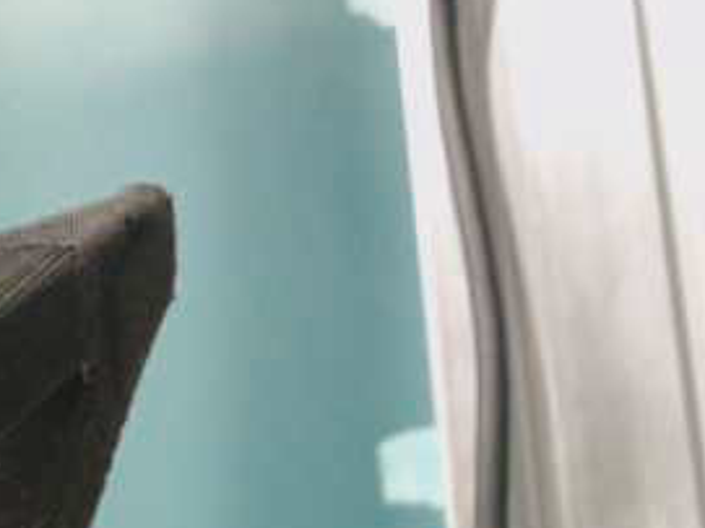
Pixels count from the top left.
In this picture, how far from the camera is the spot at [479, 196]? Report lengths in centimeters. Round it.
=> 29 centimeters.
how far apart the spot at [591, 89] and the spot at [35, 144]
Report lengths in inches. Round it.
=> Around 4 inches, point to point.
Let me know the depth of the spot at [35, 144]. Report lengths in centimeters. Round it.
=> Close to 32 centimeters.
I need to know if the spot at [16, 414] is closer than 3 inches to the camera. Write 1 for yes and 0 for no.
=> 0
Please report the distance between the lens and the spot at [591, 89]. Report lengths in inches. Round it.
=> It's roughly 12 inches from the lens.
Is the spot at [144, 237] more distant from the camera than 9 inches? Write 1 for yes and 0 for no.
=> 0
